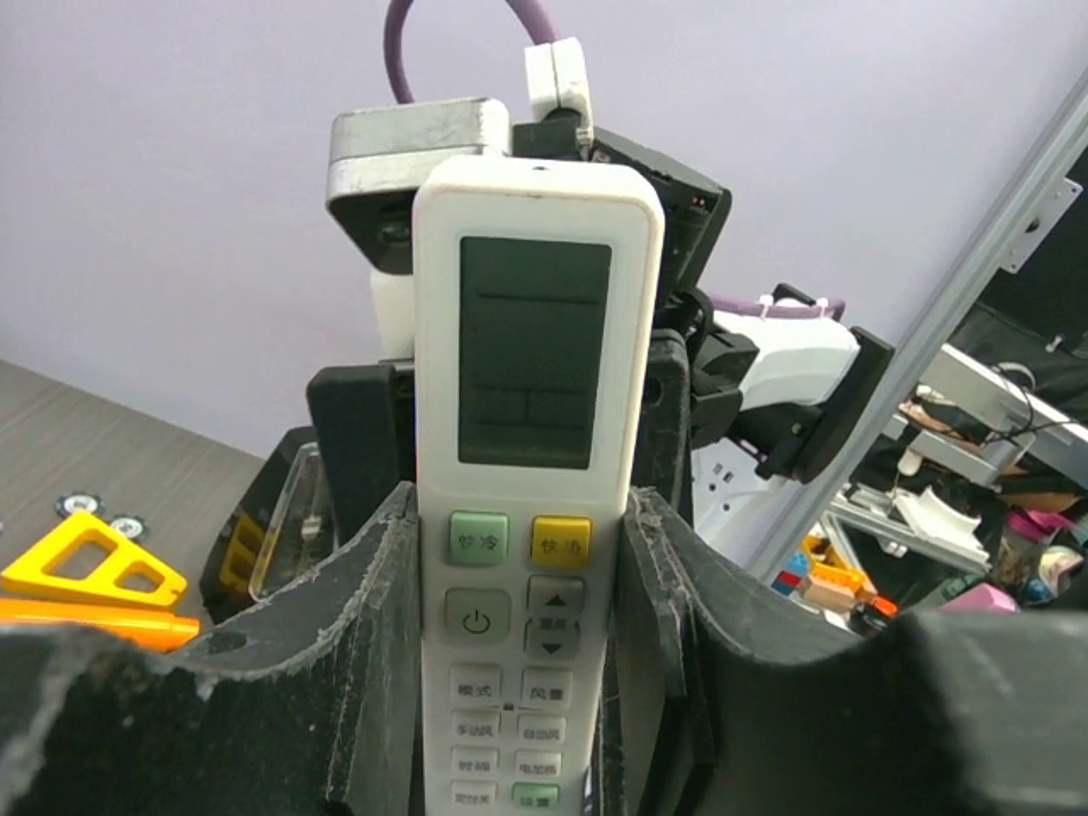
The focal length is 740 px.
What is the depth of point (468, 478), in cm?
11.8
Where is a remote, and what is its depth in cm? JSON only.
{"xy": [534, 340], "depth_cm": 10.8}
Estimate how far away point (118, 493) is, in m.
0.722
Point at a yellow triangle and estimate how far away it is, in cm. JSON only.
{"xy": [46, 556], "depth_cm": 60.9}
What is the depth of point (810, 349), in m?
0.437
